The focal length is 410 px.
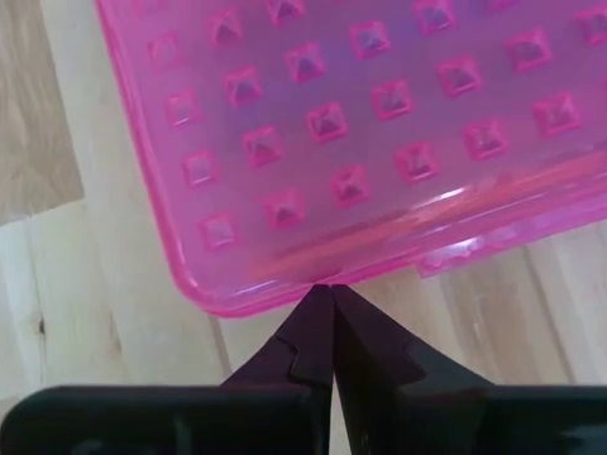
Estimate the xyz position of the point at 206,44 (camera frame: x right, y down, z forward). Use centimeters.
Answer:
(-2.5, -4.7, 10.6)

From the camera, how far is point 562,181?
0.322 feet

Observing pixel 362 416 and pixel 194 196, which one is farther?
pixel 194 196

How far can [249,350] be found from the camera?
0.164 m

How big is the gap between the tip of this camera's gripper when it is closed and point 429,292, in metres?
0.065

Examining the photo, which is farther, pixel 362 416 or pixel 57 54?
pixel 57 54

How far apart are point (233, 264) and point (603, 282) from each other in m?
0.138

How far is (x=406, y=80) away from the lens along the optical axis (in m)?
0.100

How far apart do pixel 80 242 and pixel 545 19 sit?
7.17 inches

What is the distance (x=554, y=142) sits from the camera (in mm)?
97

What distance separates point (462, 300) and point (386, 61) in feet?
0.321

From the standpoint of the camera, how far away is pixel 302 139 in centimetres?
10.2

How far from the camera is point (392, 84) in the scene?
100mm

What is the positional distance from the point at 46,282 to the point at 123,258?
0.038m

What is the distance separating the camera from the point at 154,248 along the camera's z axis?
0.172m

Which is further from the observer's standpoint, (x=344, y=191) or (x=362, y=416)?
(x=344, y=191)

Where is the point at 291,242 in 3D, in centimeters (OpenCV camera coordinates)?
(-0.3, 0.4, 10.1)

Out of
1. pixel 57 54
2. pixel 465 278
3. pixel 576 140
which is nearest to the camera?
pixel 576 140

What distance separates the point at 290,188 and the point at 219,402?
71 mm

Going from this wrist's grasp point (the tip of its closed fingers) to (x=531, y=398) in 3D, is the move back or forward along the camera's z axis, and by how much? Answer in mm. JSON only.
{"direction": "back", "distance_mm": 74}

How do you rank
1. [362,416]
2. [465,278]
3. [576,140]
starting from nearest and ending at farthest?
[362,416], [576,140], [465,278]

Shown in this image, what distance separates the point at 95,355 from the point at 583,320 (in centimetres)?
19.4

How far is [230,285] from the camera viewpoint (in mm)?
102

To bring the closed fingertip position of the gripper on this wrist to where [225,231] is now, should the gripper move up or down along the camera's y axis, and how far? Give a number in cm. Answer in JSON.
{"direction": "up", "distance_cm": 1.8}

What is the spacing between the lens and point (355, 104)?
0.331ft

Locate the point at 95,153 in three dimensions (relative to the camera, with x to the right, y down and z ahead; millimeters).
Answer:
(-93, -33, 179)

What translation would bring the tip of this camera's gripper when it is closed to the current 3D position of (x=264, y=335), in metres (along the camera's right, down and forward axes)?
(-0.022, 0.024, 0.055)
